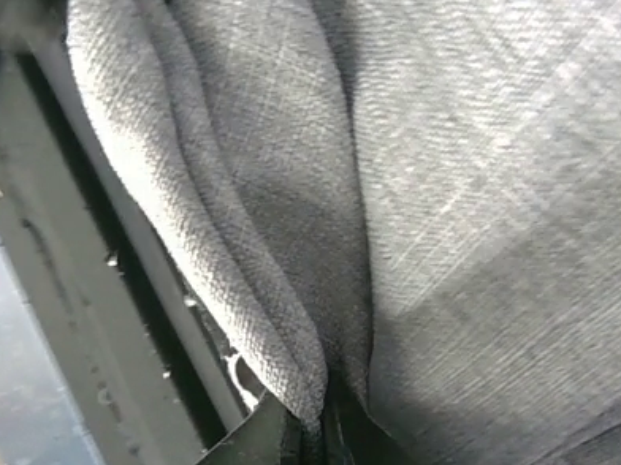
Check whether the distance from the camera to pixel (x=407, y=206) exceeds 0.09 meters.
Yes.
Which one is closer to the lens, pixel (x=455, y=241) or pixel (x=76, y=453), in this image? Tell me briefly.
Pixel (x=455, y=241) is nearer.
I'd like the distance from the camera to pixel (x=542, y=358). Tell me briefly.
Approximately 0.109 meters.
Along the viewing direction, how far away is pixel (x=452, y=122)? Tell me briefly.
Around 0.114 meters.
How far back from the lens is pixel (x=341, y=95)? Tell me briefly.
Roughly 0.123 meters.
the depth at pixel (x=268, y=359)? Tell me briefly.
About 0.111 meters from the camera.
